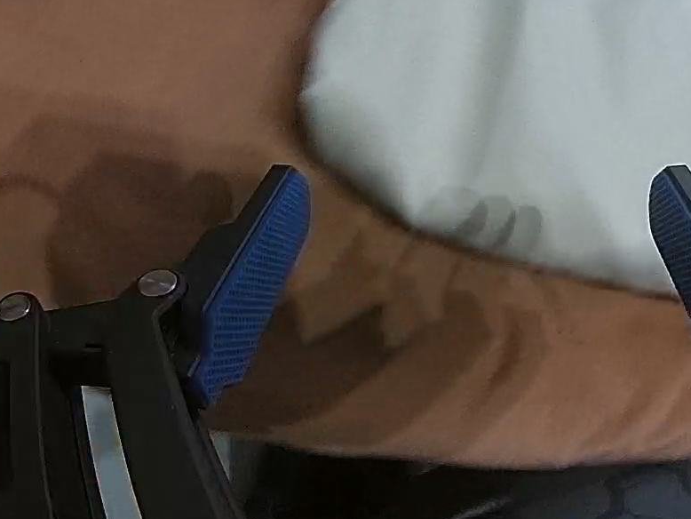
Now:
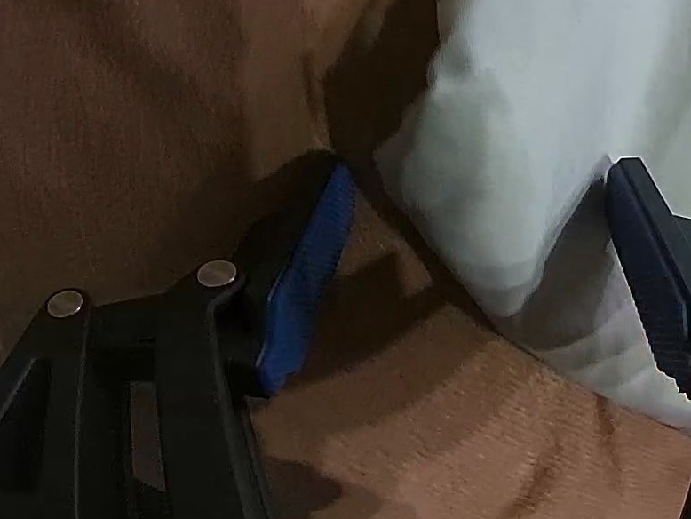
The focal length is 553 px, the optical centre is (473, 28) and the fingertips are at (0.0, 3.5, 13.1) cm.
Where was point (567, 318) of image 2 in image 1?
[478, 233]
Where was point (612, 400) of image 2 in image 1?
[544, 270]
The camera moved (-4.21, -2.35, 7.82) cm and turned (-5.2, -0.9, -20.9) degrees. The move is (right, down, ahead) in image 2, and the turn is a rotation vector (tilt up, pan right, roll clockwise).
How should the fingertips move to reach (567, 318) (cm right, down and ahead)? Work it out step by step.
Same point in image 1: (478, 233)
Lens distortion: too large to triangulate
Depth by eye ~ 11.3 cm
Right of the camera ~ 2.2 cm
Down from the camera ~ 6.7 cm
Offset = (right, down, depth) - fingertips = (2.2, 6.7, 11.3) - (0.0, 3.5, 13.1) = (2.2, 3.2, -1.8) cm
Is that point where the fingertips would close? no
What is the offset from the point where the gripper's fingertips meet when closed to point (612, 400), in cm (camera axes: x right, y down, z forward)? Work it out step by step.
Same point in image 1: (544, 270)
Lens distortion: too large to triangulate
Depth by eye ~ 11.7 cm
Right of the camera ~ 3.6 cm
Down from the camera ~ 9.7 cm
Offset = (right, down, depth) - fingertips = (3.6, 9.7, 11.7) - (0.0, 3.5, 13.1) = (3.6, 6.2, -1.4) cm
Is that point where the fingertips would close? no
